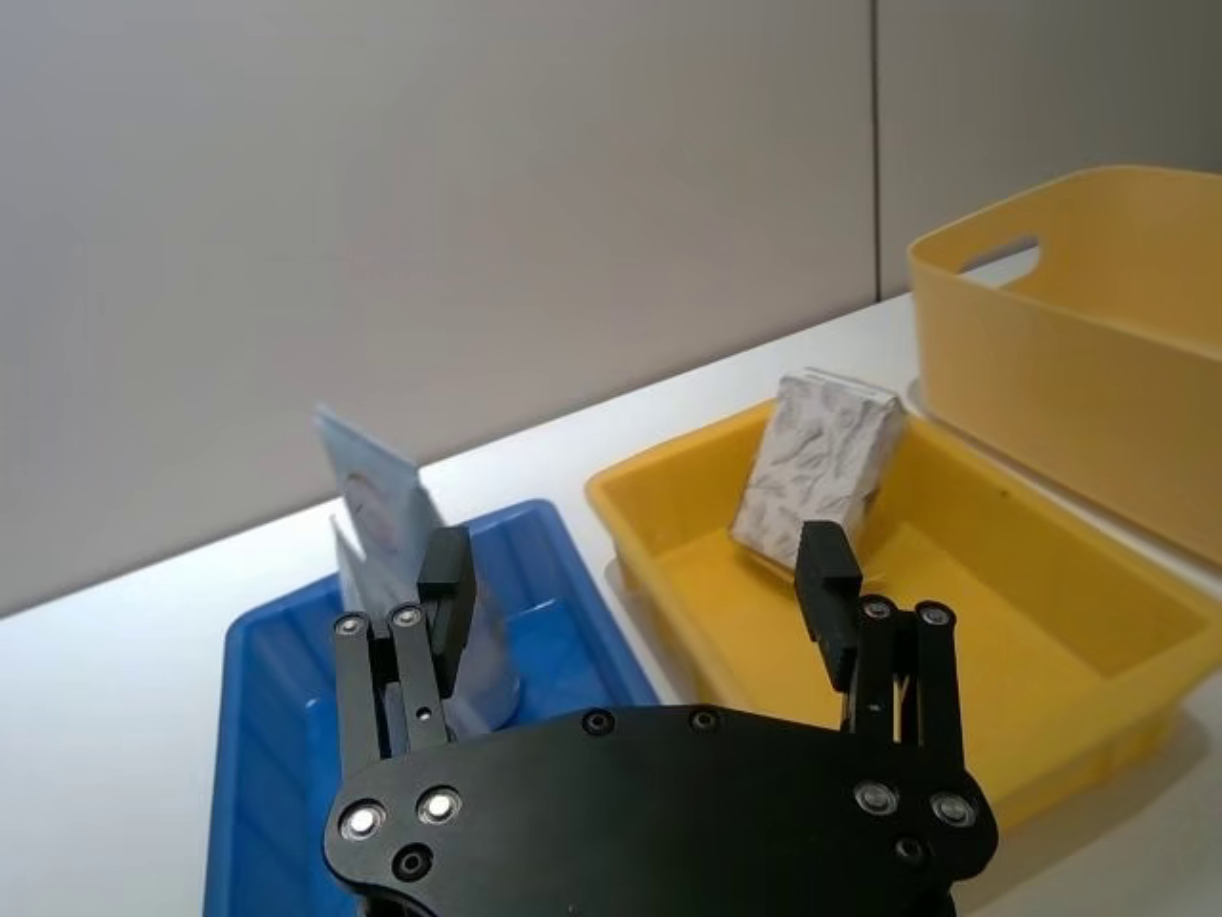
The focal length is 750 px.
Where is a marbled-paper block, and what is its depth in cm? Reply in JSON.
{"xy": [833, 430], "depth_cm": 37.5}
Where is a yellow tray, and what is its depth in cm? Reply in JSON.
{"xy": [1083, 640], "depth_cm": 32.1}
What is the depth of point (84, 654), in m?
0.464
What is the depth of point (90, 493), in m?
0.493
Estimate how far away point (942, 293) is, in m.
0.418
